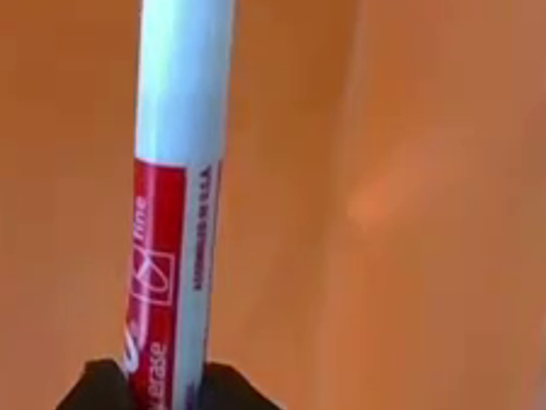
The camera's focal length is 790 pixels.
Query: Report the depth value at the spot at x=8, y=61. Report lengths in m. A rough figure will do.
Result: 0.15
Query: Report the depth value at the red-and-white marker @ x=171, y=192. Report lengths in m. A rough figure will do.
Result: 0.09
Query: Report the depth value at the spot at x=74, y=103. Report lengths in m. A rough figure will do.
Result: 0.16
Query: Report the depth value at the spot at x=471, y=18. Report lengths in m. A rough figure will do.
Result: 0.17
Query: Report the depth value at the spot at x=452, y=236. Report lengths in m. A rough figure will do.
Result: 0.18
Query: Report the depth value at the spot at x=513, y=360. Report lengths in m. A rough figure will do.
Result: 0.19
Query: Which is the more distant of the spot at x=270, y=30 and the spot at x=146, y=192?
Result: spot at x=270, y=30
